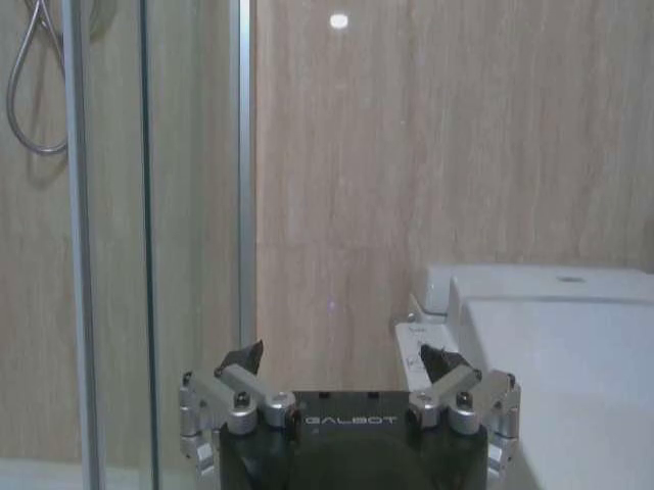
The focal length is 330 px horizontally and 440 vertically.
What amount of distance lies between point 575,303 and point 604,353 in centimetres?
7.4

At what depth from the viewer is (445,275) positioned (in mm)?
614

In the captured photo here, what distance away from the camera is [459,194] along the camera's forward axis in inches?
29.97

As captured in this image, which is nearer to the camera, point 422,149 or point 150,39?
point 150,39

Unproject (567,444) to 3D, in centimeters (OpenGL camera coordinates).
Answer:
(21.7, -13.3, -29.5)

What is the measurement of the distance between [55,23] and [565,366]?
3.598ft

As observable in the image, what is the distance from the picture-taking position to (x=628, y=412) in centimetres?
32.5

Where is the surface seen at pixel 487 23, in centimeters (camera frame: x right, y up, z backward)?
(35.8, 37.8, -73.3)

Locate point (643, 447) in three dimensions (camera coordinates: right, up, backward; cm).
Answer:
(28.5, -13.5, -29.5)

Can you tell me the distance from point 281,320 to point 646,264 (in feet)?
2.793

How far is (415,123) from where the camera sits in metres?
0.753

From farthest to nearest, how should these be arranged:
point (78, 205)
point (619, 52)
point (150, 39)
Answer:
point (619, 52)
point (150, 39)
point (78, 205)

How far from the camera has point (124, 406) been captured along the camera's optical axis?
413 millimetres

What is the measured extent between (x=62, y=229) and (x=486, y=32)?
106.1 centimetres

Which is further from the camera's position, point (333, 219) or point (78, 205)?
point (333, 219)

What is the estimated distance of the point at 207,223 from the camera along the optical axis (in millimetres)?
670

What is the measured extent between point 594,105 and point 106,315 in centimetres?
97.0

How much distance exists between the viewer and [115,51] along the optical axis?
1.137ft

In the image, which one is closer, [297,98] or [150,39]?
[150,39]

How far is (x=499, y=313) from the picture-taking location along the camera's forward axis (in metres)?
0.445

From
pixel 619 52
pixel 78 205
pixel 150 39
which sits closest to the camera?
pixel 78 205

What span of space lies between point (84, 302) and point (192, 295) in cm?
28.0

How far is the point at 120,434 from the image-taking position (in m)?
0.409
